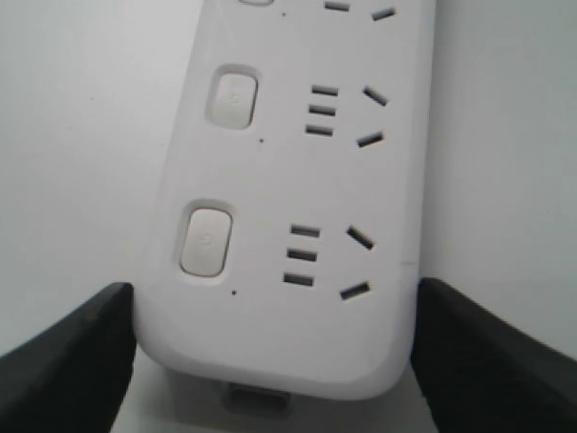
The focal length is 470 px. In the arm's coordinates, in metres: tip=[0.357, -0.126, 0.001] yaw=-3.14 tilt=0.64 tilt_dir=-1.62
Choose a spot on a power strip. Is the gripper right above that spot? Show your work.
Power strip: at (282, 239)
Spot straight below the gripper: (271, 335)
Error right in the image ≈ 0.001 m
Error up in the image ≈ 0.023 m
Image right, in the arm's axes = (cos(yaw), sin(yaw)) = (cos(-3.14), sin(-3.14)) = (-1.000, -0.002)
Image up, in the arm's axes = (-sin(yaw), cos(yaw)) = (0.002, -1.000)
Move = error right × image right + error up × image up = 0.001 × (-1.000, -0.002) + 0.023 × (0.002, -1.000) = (-0.001, -0.023) m
Target = tip + move = (0.357, -0.126) + (-0.001, -0.023) = (0.356, -0.149) m
Distance to move = √((-0.001)² + (-0.023)²) = 0.023 m
Lined up (within 0.02 m)? 0.023 ≥ 0.02, so no
